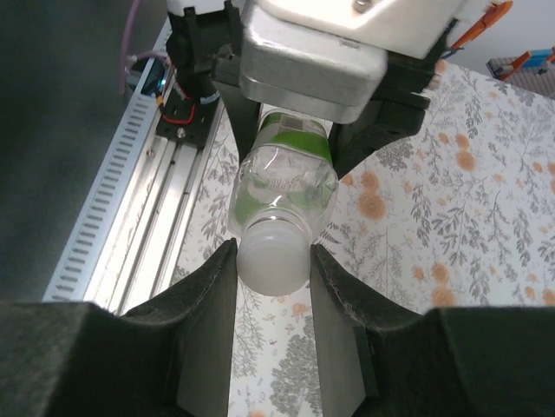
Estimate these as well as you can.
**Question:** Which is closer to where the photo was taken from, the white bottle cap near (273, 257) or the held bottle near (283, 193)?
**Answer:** white bottle cap

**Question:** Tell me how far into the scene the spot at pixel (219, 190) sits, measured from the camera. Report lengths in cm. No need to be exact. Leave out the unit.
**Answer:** 47

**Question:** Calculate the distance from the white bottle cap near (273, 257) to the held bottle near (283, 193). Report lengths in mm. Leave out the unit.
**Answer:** 42

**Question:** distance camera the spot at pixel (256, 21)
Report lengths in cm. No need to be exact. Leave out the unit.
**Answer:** 9

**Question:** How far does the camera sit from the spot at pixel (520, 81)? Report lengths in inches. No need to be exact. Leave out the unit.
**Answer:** 31

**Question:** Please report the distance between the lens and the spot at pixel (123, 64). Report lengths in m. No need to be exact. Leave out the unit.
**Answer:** 0.50

